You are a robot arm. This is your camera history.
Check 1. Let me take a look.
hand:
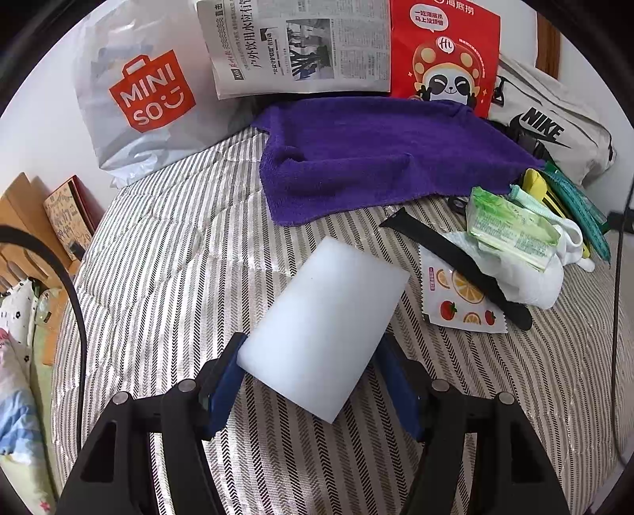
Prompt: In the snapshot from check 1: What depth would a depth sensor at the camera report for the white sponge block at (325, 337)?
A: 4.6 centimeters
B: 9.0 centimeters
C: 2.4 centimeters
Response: B

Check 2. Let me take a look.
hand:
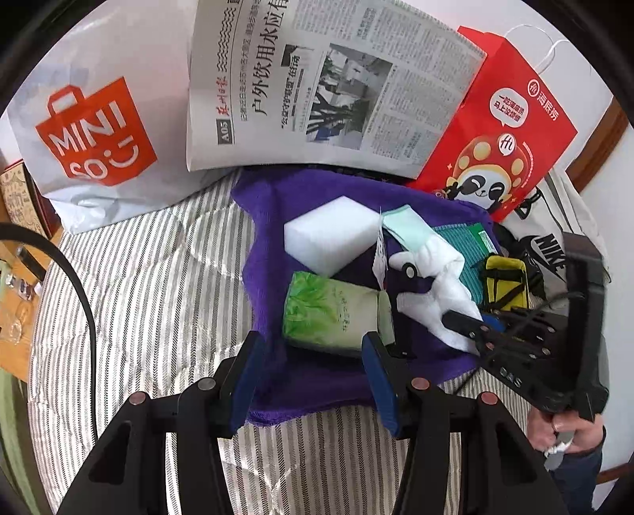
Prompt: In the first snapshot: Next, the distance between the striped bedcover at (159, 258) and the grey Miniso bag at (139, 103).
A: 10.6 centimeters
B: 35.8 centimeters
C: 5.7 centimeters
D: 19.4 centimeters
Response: D

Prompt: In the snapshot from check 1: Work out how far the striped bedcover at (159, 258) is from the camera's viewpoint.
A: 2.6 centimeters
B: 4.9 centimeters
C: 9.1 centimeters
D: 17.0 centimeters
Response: D

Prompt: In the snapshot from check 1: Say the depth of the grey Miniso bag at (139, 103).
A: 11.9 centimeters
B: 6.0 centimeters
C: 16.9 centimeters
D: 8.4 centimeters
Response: C

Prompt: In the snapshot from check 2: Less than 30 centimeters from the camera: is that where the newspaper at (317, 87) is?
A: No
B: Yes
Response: B

